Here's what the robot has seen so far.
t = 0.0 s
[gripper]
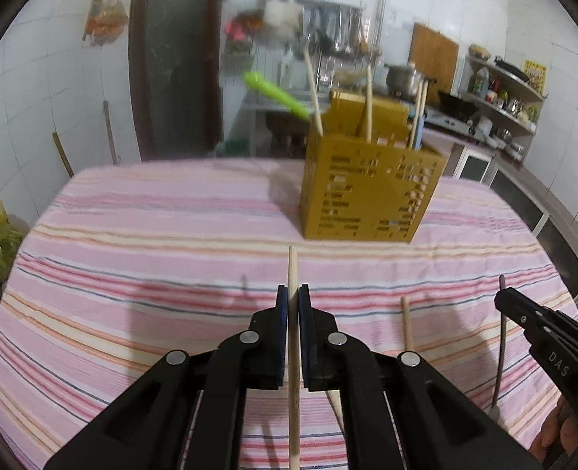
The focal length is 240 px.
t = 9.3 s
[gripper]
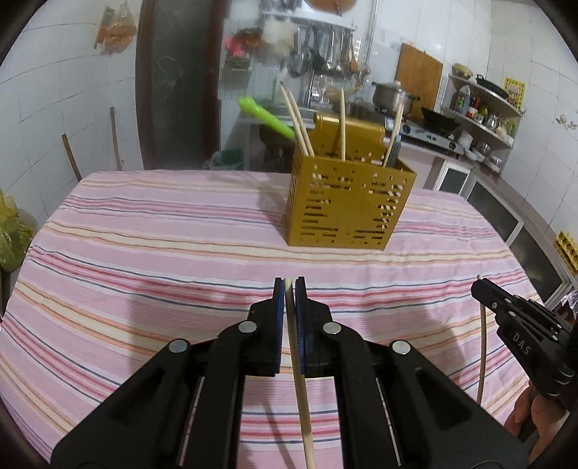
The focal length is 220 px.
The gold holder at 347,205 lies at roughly 268 mm from the camera.
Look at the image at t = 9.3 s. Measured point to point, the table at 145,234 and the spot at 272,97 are 1330 mm apart.
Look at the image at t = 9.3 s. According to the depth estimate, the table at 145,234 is 269 mm from the camera.
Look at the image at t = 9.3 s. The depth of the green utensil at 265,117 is 237 mm.
